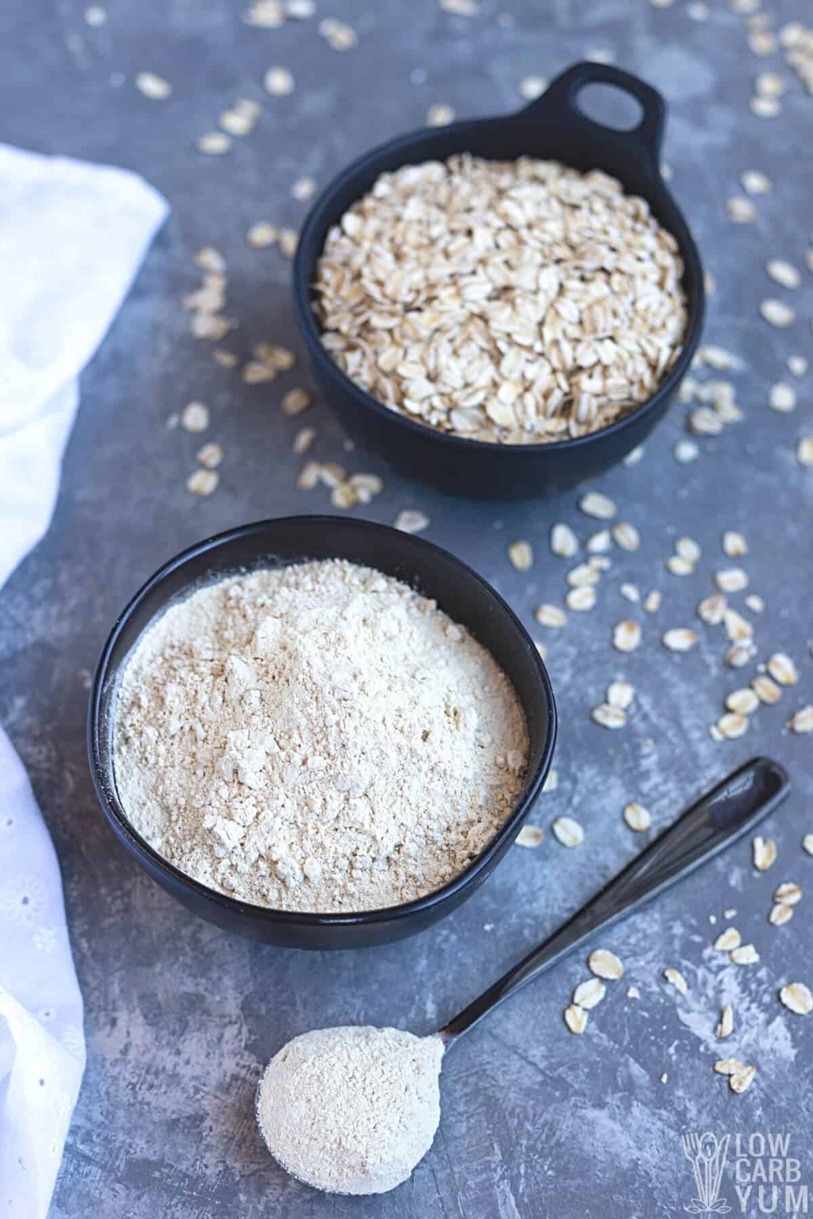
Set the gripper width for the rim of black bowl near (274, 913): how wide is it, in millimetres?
120
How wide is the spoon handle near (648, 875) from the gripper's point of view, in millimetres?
12
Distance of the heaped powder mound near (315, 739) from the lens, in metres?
0.493
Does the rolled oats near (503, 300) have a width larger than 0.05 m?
Yep.
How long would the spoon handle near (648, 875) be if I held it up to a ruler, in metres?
0.123
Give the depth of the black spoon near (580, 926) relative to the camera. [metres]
0.526
